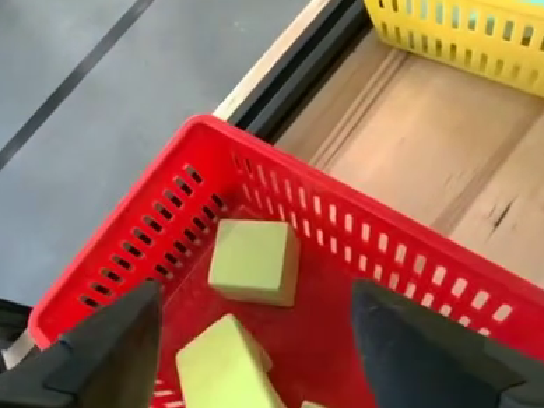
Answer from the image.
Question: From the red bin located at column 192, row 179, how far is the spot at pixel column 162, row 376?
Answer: 9 cm

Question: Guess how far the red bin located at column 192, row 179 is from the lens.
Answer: 20 cm

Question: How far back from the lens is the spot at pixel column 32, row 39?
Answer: 182 cm

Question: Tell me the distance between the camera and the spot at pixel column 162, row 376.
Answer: 20 cm

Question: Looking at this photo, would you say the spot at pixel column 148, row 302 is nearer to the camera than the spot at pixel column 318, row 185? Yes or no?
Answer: Yes

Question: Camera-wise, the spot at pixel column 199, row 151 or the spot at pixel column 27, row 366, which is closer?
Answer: The spot at pixel column 27, row 366

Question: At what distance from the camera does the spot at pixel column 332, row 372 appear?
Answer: 19 cm

